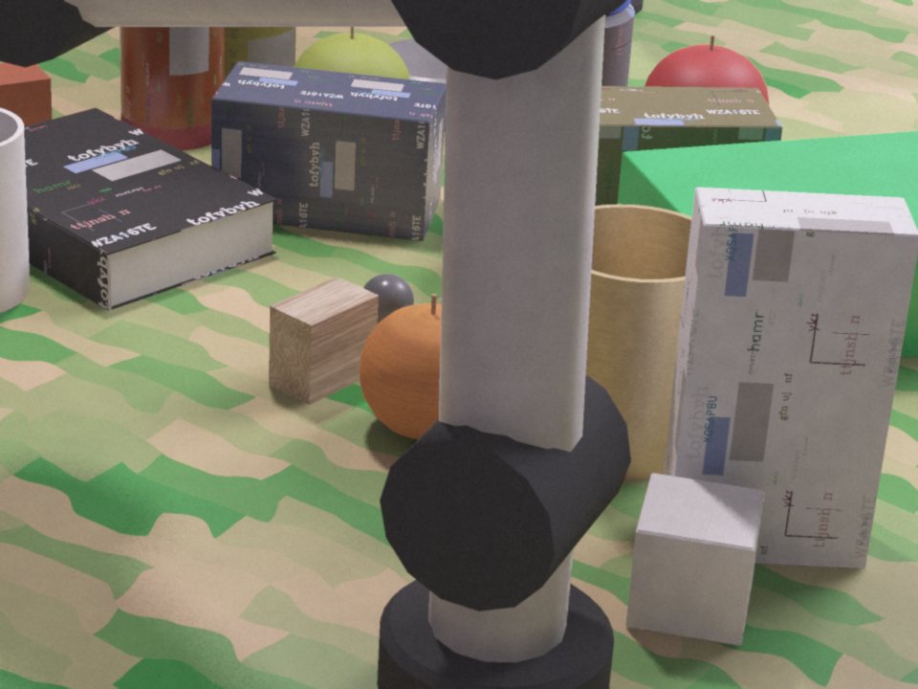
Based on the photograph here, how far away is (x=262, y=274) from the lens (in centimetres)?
126.6

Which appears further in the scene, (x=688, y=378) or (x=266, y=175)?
(x=266, y=175)

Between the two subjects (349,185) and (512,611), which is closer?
(512,611)

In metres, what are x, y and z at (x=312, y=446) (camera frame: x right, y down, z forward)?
(-0.072, 0.050, 1.099)

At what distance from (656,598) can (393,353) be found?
19.3 centimetres

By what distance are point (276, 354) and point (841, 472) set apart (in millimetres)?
302

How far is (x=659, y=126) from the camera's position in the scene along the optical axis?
129.2 centimetres

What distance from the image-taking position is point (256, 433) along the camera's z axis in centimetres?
110.7

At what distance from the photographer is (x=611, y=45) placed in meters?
1.434

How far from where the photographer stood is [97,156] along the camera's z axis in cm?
131.5

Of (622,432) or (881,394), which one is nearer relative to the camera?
(622,432)

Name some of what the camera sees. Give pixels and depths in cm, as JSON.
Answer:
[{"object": "cube", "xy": [694, 559], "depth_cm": 95.3}, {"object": "block", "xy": [319, 339], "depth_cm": 112.4}]

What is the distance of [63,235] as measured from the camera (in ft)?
4.024

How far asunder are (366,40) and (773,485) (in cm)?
51.5

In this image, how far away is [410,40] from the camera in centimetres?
151.8

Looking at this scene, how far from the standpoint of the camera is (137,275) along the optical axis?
1224mm

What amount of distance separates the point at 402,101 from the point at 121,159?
0.168 metres

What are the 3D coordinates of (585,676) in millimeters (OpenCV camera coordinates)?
(50, 132, 888)
